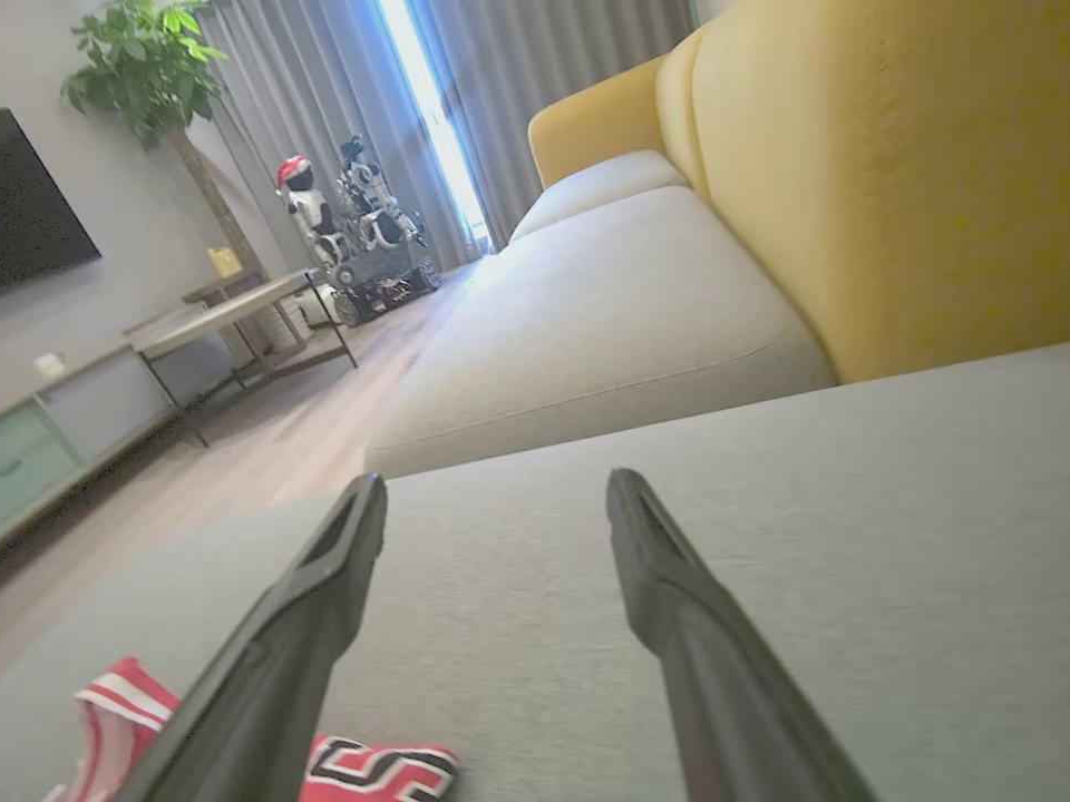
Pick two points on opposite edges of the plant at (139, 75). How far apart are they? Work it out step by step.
Real size: about 67.2 cm
Edge pixels: (71, 75), (212, 75)
Size in pixels = 212 - 71 = 141 px
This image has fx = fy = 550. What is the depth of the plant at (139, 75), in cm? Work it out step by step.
Depth = focal length * real size / size in pixels = 550 * 67.2 / 141 = 262.1 cm
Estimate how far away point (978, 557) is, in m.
0.218
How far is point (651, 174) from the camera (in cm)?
174.3
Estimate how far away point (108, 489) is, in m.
2.300
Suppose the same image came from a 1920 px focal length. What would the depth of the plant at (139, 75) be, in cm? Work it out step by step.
Depth = focal length * real size / size in pixels = 1920 * 67.2 / 141 = 915.1 cm
